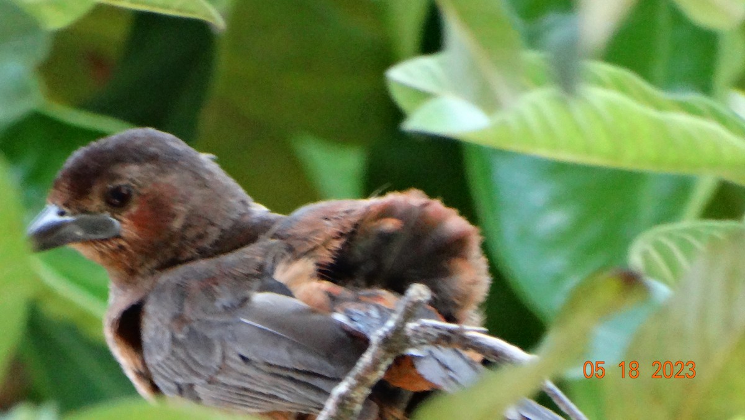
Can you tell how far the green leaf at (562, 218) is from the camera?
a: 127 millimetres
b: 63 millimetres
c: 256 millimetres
c
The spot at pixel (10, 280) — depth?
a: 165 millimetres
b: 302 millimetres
a
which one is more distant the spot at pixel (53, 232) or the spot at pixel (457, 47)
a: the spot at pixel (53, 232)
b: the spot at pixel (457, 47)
a
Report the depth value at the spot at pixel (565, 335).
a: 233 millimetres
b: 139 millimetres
b
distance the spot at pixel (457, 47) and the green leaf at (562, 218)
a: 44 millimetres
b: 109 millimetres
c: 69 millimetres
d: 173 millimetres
b
